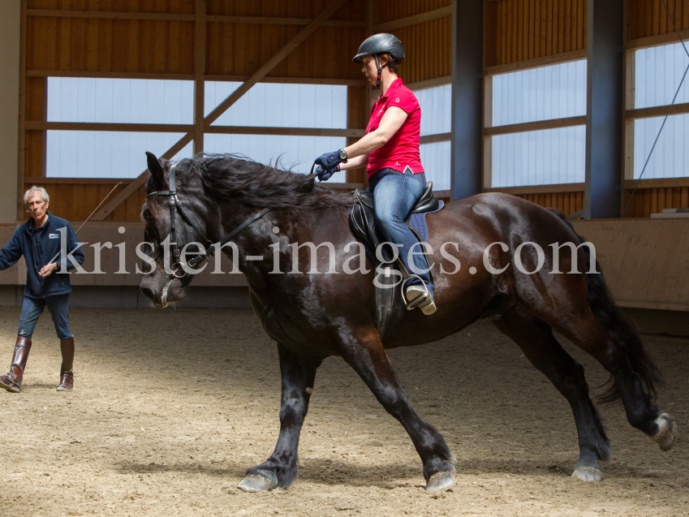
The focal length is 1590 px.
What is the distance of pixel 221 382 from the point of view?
1560 centimetres

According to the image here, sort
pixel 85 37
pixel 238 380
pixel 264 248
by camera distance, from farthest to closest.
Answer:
pixel 85 37 > pixel 238 380 > pixel 264 248

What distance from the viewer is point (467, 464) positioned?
949 centimetres

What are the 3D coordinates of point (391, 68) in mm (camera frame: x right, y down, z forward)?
(249, -1005, 8402)

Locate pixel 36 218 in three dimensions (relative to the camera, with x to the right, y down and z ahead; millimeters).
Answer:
(-2757, -356, 14159)

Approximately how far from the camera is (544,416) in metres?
12.5

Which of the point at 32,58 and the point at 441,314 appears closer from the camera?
the point at 441,314

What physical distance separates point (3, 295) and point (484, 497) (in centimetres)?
2447

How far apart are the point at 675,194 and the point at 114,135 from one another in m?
13.9

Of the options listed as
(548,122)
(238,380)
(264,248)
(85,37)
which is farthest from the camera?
(85,37)

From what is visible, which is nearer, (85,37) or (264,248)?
(264,248)

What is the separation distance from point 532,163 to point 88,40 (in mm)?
10646

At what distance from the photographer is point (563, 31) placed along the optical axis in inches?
1150

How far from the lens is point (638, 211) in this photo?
2693 cm

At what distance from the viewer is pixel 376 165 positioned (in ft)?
28.1

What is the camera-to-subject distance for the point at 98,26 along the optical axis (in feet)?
115

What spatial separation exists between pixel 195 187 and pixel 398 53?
1288mm

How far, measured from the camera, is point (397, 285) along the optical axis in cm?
825

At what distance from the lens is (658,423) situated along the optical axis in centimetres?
887

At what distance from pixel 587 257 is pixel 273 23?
27339 millimetres

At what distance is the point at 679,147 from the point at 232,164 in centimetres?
1858

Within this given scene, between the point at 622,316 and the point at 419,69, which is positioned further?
the point at 419,69

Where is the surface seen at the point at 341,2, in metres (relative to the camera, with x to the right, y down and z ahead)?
(-0.07, -5.87, 36.31)
